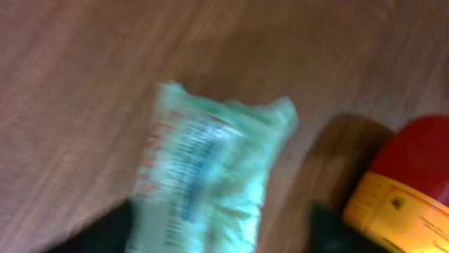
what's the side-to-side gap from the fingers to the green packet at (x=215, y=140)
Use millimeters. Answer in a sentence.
To be in line with the green packet, the fingertips should slide 4 mm left.
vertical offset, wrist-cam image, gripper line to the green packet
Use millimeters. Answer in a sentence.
According to the wrist camera, the green packet sits relative to the claw's center line at 4 mm up.
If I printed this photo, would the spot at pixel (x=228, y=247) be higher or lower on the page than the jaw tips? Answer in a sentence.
The spot at pixel (x=228, y=247) is lower in the photo.
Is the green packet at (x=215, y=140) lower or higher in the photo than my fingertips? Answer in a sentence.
In the photo, the green packet at (x=215, y=140) appears higher than the fingertips.
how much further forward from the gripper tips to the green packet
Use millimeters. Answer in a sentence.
The approach depth from the fingertips to the green packet is about 53 mm.
